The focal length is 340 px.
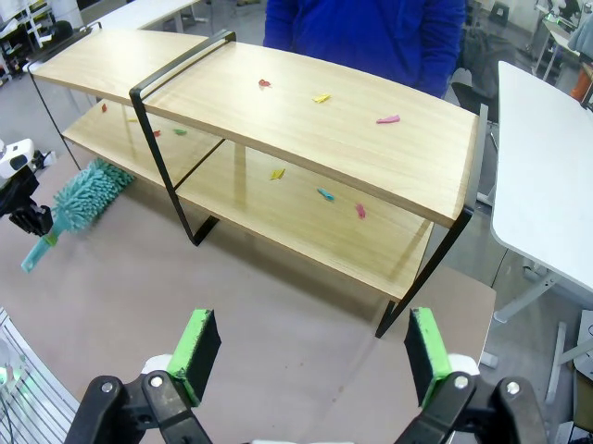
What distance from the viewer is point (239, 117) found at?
355 millimetres

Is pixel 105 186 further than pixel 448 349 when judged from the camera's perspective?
Yes

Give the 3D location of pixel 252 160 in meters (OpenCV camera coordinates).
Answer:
(-0.077, -0.118, 0.568)

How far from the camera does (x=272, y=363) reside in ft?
1.727

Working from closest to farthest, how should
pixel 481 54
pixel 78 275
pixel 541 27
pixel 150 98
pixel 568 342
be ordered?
pixel 150 98, pixel 78 275, pixel 568 342, pixel 481 54, pixel 541 27

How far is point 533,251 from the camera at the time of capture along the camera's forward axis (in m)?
0.644

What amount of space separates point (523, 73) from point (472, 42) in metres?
0.496

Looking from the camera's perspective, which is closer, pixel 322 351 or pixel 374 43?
pixel 322 351

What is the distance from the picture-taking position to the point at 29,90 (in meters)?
2.779

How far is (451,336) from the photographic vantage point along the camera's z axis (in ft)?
1.795

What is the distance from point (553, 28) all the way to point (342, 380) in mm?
4432

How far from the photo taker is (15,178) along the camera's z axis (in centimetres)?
41.8

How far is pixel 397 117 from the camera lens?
0.360 metres

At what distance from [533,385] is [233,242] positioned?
1484mm

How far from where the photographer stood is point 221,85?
39.5 centimetres

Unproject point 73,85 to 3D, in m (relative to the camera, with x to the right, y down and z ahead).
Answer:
(-0.377, -0.242, 0.439)

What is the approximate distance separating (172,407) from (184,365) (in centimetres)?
2.1

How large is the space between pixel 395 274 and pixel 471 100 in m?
1.561

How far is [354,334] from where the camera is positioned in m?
0.556

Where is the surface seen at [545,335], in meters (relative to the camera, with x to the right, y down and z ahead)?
(1.236, 0.532, 1.276)

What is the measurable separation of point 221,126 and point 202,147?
26.7 cm

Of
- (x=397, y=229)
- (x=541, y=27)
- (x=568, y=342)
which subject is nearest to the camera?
(x=397, y=229)

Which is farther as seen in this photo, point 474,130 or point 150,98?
point 150,98
